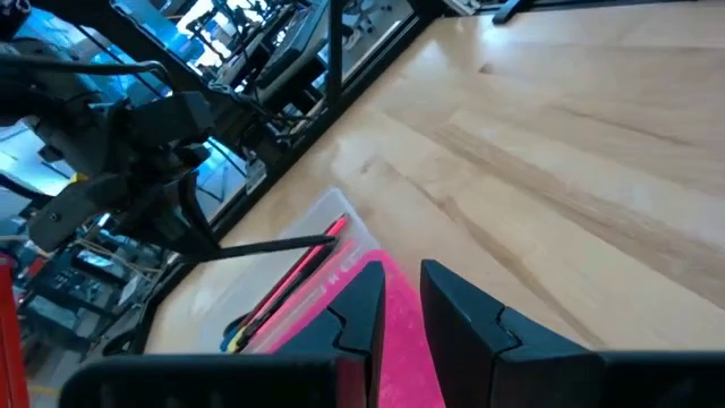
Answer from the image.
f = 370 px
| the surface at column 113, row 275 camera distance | 3986 millimetres |
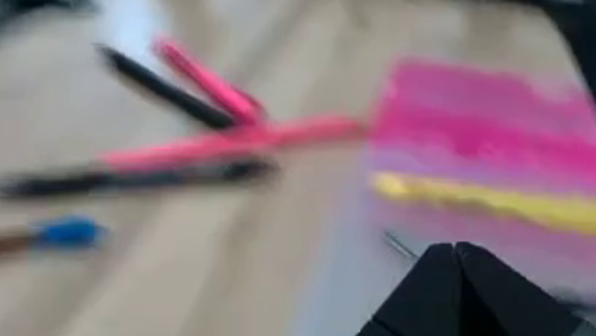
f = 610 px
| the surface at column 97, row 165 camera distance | 337 millimetres |
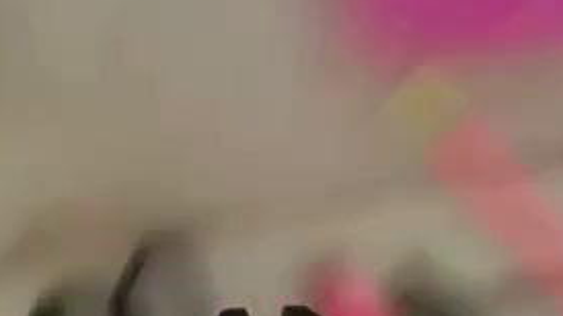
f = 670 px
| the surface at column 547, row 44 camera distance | 260 millimetres |
